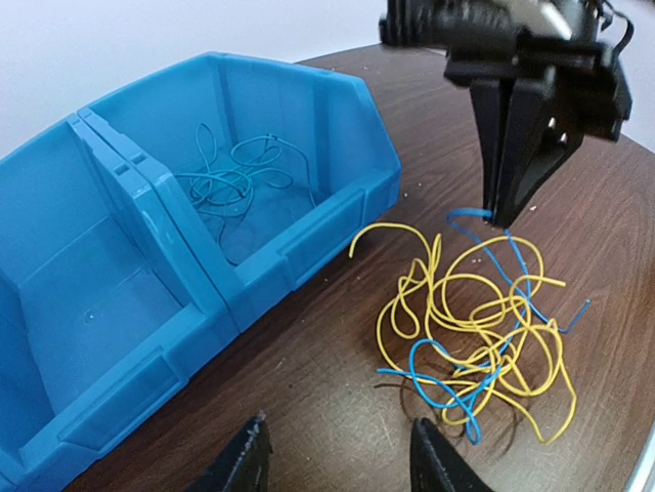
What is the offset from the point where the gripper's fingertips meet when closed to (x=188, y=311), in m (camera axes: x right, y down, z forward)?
(-0.074, -0.026, 0.066)

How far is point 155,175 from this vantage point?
14.0cm

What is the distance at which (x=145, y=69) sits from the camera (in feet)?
1.482

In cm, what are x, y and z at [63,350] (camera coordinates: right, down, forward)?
(-20.4, 7.0, 19.7)

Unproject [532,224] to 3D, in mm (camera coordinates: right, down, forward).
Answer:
(176, -28, 274)

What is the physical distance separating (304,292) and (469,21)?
0.619 ft

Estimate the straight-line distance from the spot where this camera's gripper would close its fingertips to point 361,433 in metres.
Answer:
0.089

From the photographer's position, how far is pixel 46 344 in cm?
19.9

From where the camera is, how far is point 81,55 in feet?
1.203

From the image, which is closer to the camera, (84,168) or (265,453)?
(265,453)

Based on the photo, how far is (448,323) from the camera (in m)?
0.214

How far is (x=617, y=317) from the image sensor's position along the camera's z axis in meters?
0.204

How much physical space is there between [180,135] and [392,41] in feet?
0.924

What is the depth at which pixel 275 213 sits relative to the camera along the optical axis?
28.7 cm

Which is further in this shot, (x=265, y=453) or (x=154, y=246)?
(x=154, y=246)

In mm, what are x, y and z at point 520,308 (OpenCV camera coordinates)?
(129, 36, 217)

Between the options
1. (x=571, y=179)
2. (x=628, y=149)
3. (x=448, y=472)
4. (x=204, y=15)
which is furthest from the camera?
(x=204, y=15)

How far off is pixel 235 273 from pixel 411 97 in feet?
1.337

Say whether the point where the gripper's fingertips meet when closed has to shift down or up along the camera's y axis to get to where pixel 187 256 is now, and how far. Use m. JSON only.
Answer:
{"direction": "up", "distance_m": 0.053}

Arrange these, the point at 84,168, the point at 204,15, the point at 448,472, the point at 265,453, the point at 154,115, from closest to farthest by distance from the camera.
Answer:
1. the point at 448,472
2. the point at 265,453
3. the point at 84,168
4. the point at 154,115
5. the point at 204,15

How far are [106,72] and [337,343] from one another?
541mm

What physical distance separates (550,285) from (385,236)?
137mm

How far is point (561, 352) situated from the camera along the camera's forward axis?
19.2cm

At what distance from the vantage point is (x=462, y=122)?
0.404 metres

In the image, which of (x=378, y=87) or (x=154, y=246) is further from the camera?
(x=378, y=87)

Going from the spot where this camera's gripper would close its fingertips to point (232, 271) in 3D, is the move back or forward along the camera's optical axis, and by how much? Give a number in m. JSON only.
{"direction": "forward", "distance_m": 0.072}

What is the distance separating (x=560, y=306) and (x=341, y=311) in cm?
16.2
